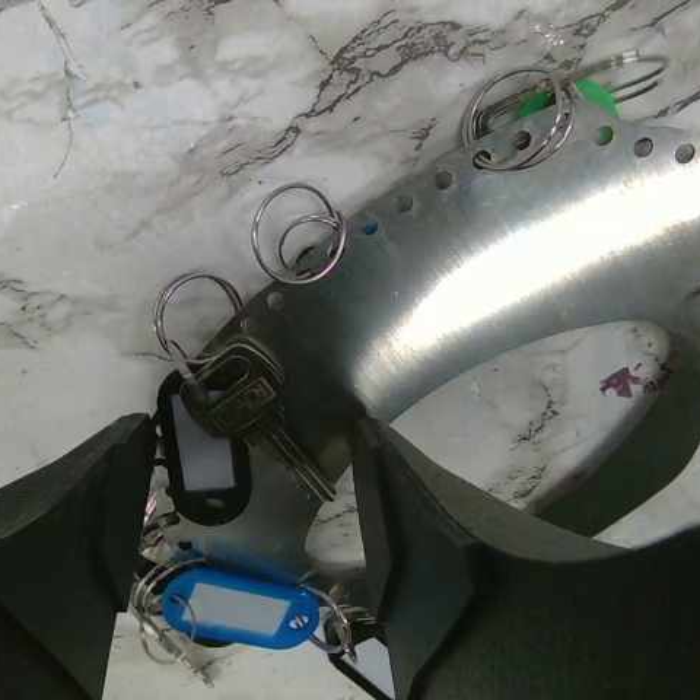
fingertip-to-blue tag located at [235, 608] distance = 6.2 cm
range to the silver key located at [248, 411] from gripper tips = 0.5 cm
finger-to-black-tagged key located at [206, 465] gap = 1.8 cm
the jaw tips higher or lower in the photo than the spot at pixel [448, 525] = higher
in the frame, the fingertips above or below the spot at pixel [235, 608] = above
